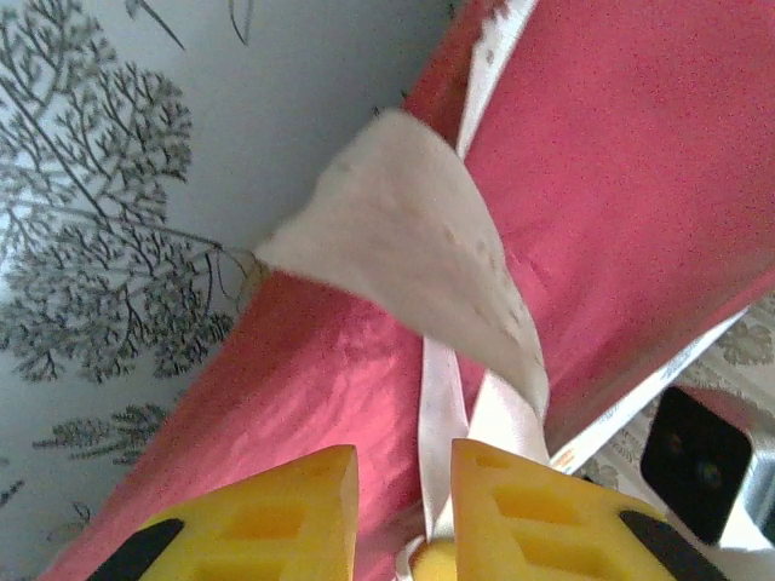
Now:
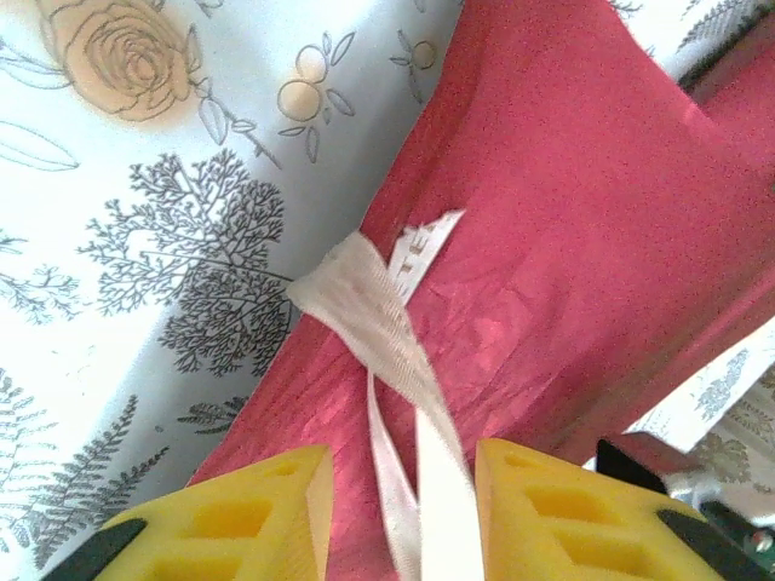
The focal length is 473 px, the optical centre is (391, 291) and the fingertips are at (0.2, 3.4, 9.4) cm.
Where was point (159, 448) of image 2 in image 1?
[7, 484]
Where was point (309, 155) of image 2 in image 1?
[235, 25]
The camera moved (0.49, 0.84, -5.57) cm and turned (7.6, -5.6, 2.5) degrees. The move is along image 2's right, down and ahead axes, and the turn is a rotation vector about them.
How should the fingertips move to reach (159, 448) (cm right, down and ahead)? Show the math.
Same point in image 1: (7, 484)
Lens distortion: small
Without the rotation = (7, 484) rotated by (-7.6, 5.6, -2.5) degrees = (66, 560)
Disparity in y = 560 − 448 = 112 px
Pixels from centre = 560 − 291 = 269 px
Depth = (focal length × move down − pixels from centre × move ahead) / disparity = (473 × 0.84 − 269 × (-5.57)) / 112 = (397.32 − (-1498.33)) / 112 = 1895.65 / 112 = 16.9 cm
Right of the camera = (x − centre x) × depth / focal length = (159 − 391) × 16.9 / 473 = -8.3 cm
Down from the camera = (y − centre y) × depth / focal length = (448 − 291) × 16.9 / 473 = 5.6 cm
From the fingertips = (right, down, depth) − fingertips = (-8.3, 5.6, 16.9) − (0.2, 3.4, 9.4) = (-8.5, 2.2, 7.5) cm
If I closed now, would that point be between the fingertips? no
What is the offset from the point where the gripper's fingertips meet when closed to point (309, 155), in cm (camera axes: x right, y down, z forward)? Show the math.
Same point in image 1: (235, 25)
Lens distortion: small
Without the rotation = (235, 25) rotated by (-7.6, 5.6, -2.5) degrees = (283, 113)
Disparity in y = 113 − 155 = -42 px
Pixels from centre = 113 − 291 = -178 px
Depth = (focal length × move down − pixels from centre × move ahead) / disparity = (473 × 0.84 − (-178) × (-5.57)) / (-42) = (397.32 − 991.46) / (-42) = -594.14 / (-42) = 14.1 cm
Right of the camera = (x − centre x) × depth / focal length = (309 − 391) × 14.1 / 473 = -2.4 cm
Down from the camera = (y − centre y) × depth / focal length = (155 − 291) × 14.1 / 473 = -4.1 cm
From the fingertips = (right, down, depth) − fingertips = (-2.4, -4.1, 14.1) − (0.2, 3.4, 9.4) = (-2.6, -7.5, 4.7) cm
If I closed now, would that point be between the fingertips? no
